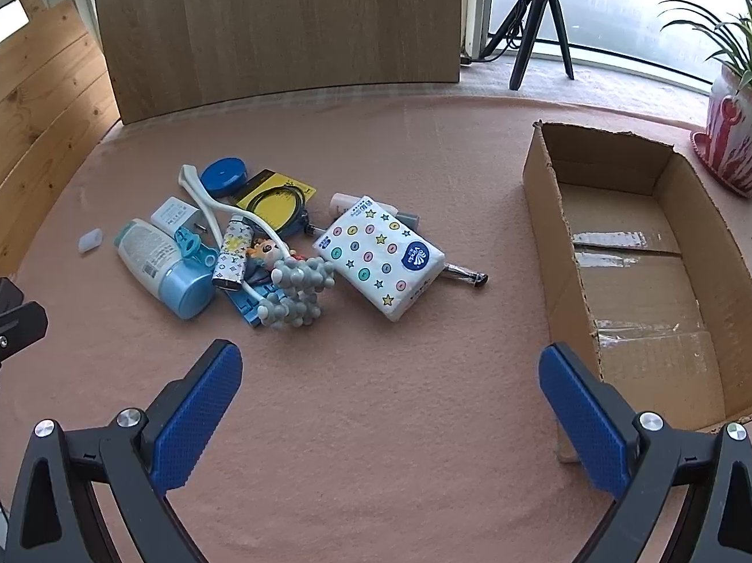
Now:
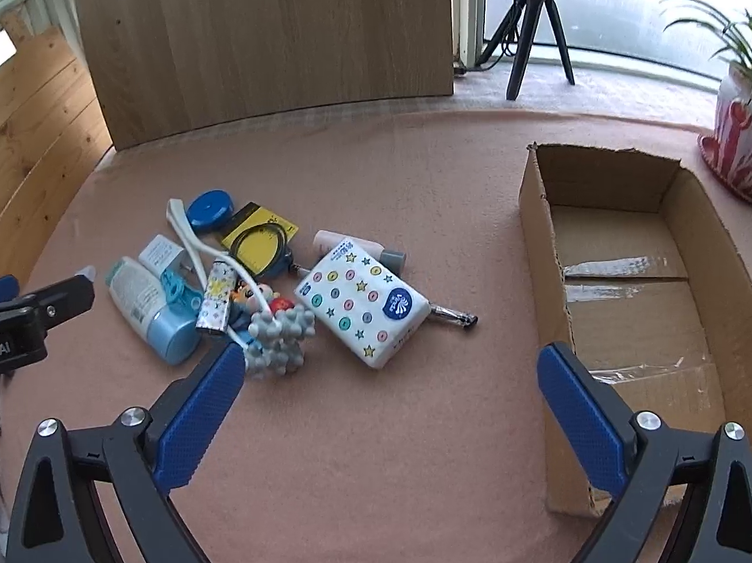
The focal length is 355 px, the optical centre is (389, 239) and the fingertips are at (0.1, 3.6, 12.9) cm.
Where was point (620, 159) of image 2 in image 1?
[618, 141]
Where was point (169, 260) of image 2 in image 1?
[184, 219]
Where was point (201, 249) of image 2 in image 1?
[217, 208]
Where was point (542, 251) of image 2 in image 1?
[548, 214]
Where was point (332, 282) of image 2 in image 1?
[352, 235]
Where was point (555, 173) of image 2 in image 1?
[558, 151]
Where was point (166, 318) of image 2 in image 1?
[179, 274]
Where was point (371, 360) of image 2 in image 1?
[389, 309]
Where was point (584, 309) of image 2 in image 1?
[586, 274]
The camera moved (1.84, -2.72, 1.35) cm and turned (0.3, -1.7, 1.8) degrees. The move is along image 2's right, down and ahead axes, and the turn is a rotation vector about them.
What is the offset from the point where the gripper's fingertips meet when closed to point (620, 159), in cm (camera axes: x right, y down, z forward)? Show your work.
Same point in image 1: (618, 141)
Lens distortion: too large to triangulate
Estimated depth ≈ 24.4 cm
Right of the camera ≈ 19.1 cm
Down from the camera ≈ -6.6 cm
Offset = (right, down, depth) - fingertips = (19.1, -6.6, 24.4) - (0.1, 3.6, 12.9) = (19.0, -10.2, 11.5) cm
Would closing now pinch that exact spot? no
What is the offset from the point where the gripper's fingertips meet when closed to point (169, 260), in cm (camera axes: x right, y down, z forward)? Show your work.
Same point in image 1: (184, 219)
Lens distortion: too large to triangulate
Estimated depth ≈ 25.3 cm
Right of the camera ≈ -18.2 cm
Down from the camera ≈ 1.8 cm
Offset = (right, down, depth) - fingertips = (-18.2, 1.8, 25.3) - (0.1, 3.6, 12.9) = (-18.3, -1.8, 12.4) cm
Would closing now pinch that exact spot? no
